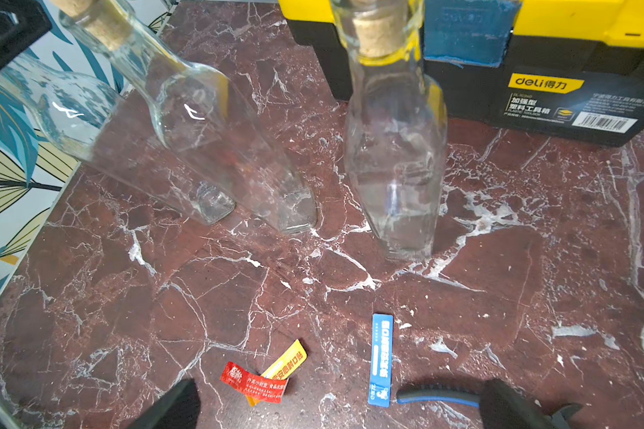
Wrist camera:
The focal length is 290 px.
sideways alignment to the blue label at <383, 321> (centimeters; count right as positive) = 4.7
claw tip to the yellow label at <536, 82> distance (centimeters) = 29.8
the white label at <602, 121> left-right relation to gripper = right
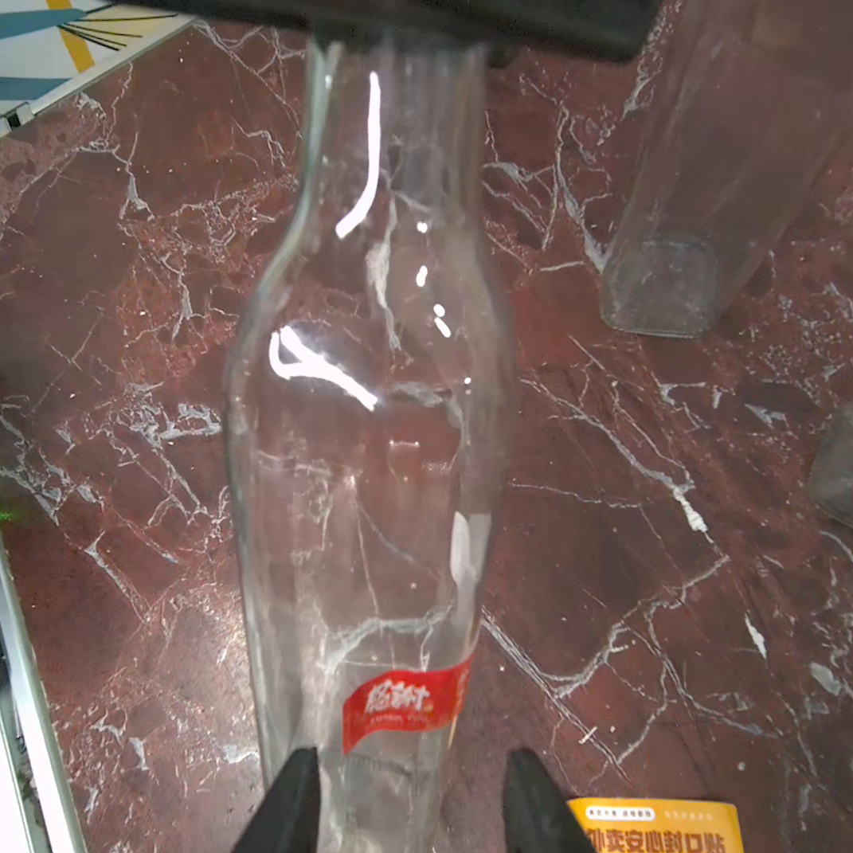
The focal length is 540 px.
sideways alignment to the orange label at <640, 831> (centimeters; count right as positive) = 9.1
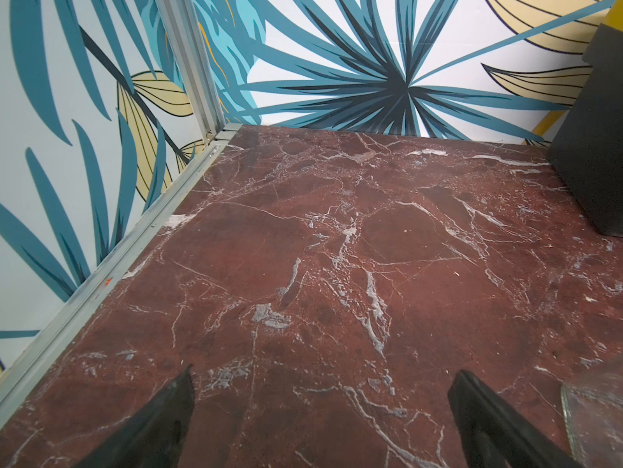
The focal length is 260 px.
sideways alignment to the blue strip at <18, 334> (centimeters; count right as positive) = -27.3
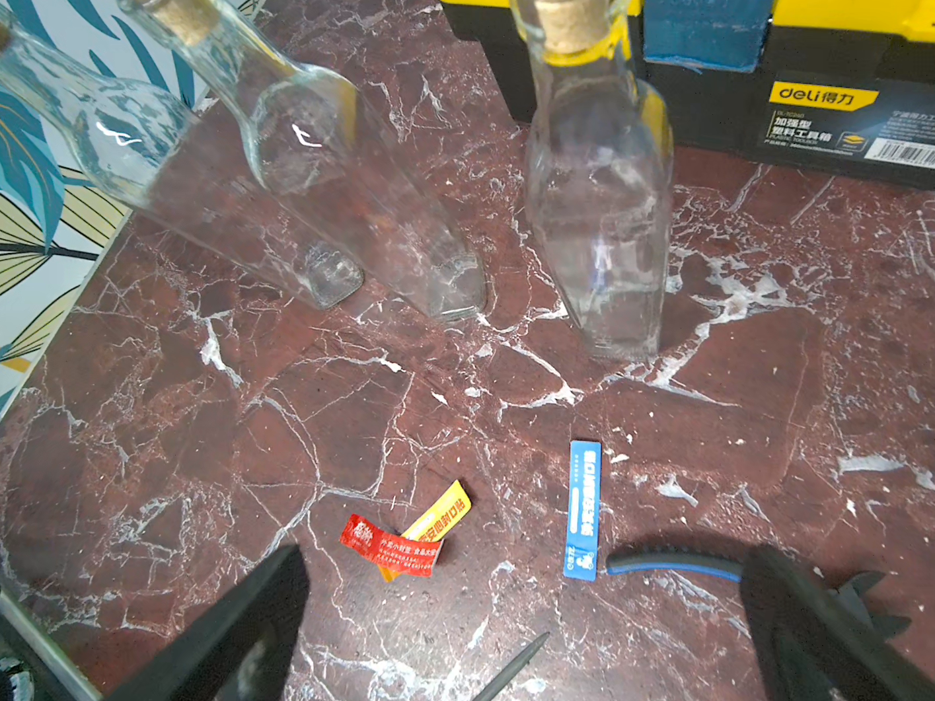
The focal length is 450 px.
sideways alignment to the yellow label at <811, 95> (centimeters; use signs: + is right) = 17.5
